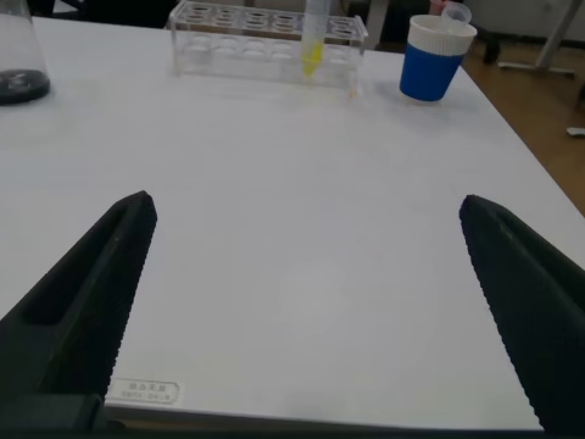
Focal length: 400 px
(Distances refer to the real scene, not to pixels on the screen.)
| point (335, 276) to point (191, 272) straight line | 10.4 cm |
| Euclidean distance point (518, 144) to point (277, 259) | 34.1 cm |
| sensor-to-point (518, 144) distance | 46.5 cm |
